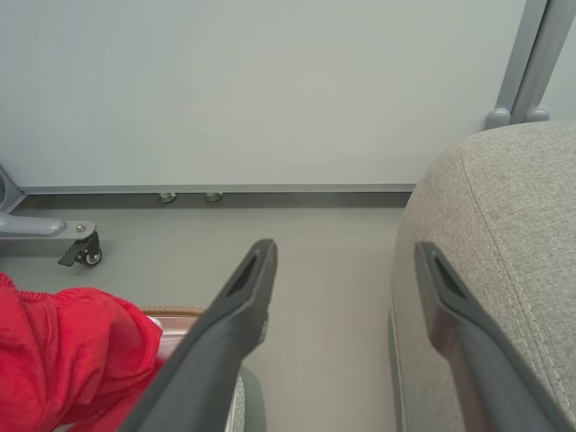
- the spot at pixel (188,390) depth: 6.4 cm
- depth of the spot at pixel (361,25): 48.3 cm
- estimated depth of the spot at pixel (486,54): 48.2 cm
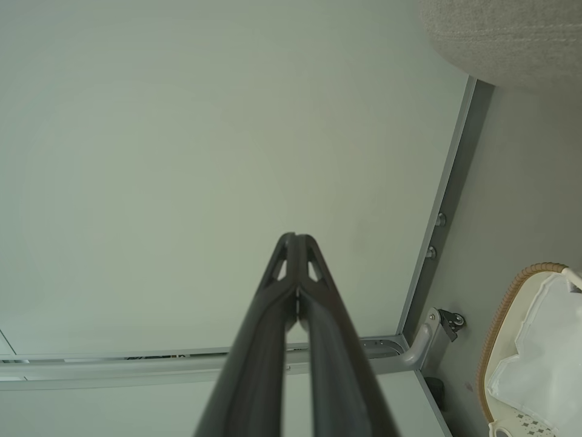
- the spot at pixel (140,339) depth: 81.3 cm
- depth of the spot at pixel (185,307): 77.7 cm
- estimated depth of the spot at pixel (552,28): 16.3 cm
